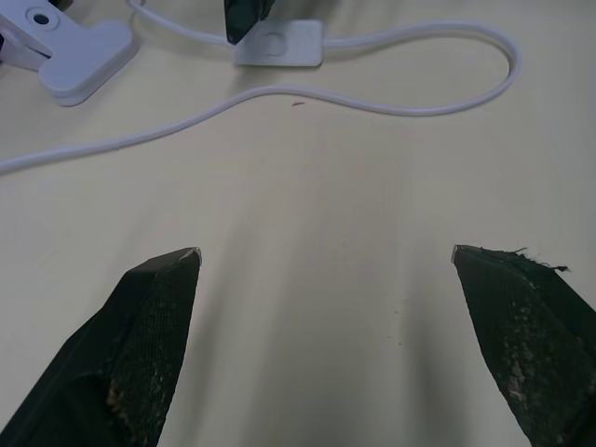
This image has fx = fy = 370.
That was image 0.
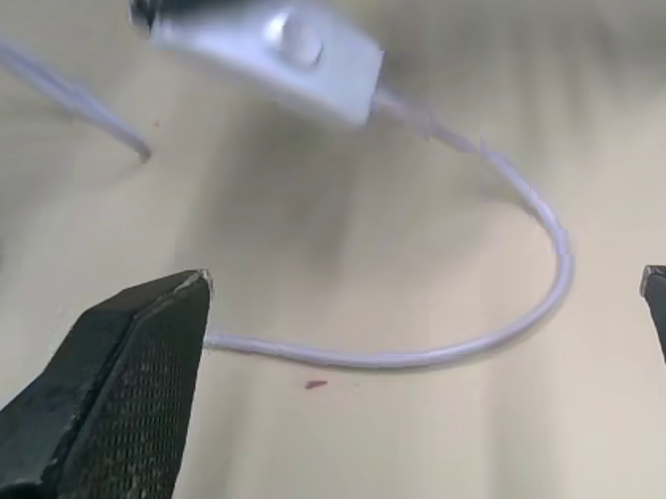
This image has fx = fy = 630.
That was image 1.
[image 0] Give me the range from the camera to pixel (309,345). approx. 143 mm
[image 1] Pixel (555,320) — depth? approx. 204 mm
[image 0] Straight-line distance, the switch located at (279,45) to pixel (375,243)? approx. 142 mm
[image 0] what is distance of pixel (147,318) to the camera approx. 69 mm
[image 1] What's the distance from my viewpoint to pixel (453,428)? approx. 185 mm
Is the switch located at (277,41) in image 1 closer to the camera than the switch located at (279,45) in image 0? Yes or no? yes
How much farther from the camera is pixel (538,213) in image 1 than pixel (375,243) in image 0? 75 mm
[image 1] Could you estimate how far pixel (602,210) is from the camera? approx. 232 mm
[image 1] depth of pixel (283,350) approx. 208 mm
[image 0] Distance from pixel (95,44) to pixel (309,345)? approx. 248 mm
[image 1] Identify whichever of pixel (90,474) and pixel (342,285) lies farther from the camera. pixel (342,285)
